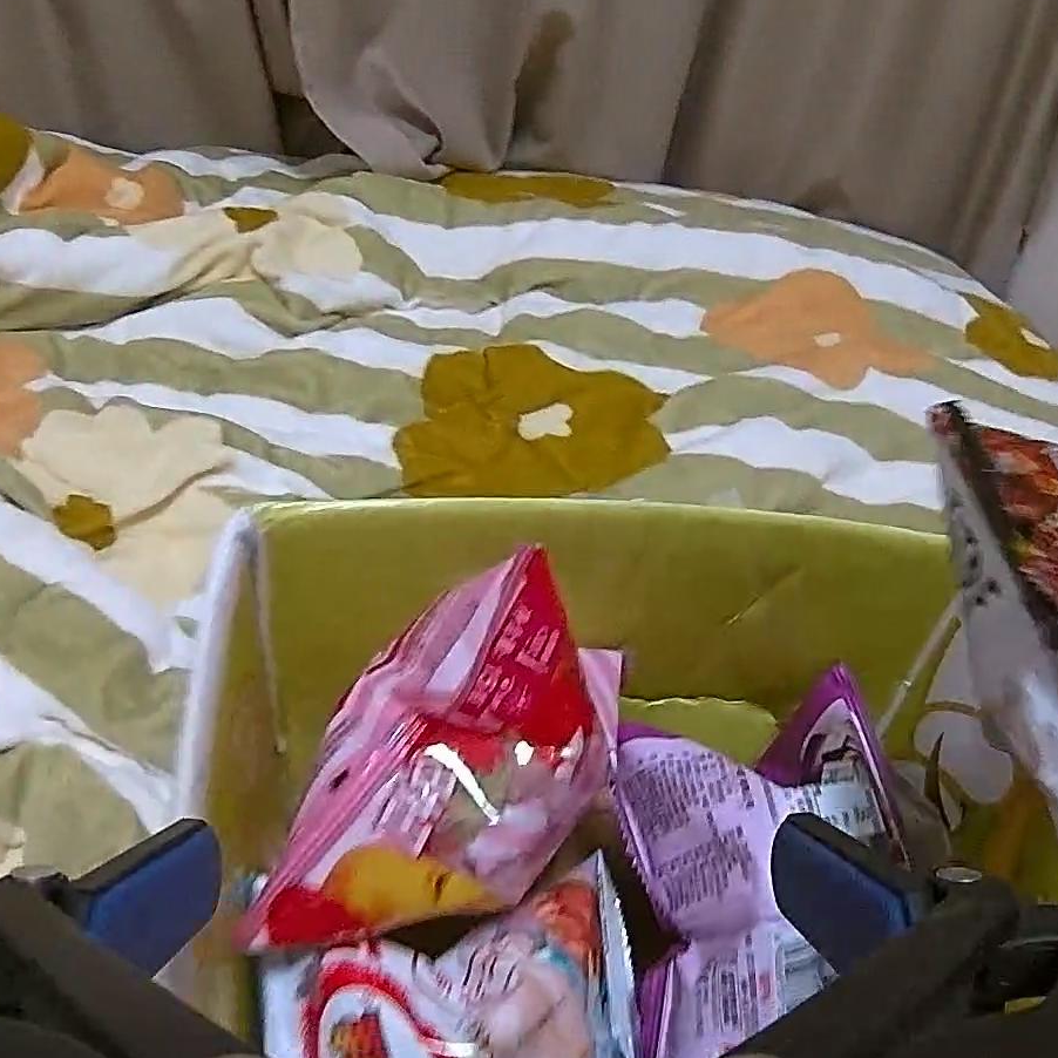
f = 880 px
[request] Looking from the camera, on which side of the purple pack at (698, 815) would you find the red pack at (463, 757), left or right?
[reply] left
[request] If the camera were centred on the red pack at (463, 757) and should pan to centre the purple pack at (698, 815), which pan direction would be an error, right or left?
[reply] left
